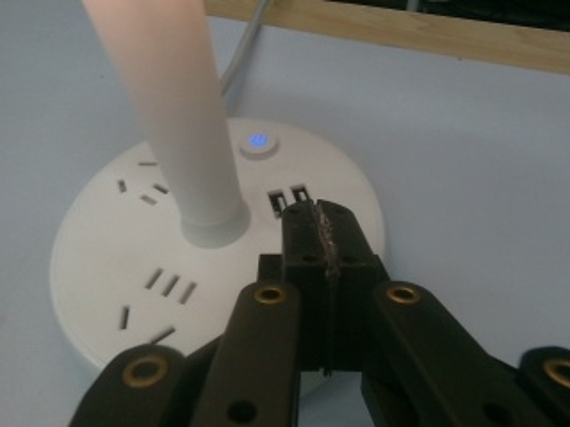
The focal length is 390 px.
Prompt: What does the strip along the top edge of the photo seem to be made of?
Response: It seems to be made of light-coloured wood.

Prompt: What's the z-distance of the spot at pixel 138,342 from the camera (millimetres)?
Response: 108 millimetres

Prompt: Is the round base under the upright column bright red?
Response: No, it's white.

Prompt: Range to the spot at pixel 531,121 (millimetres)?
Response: 199 millimetres

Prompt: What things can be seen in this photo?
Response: Black gripper, white round-based device with sockets, cable, pale surface, wooden edge.

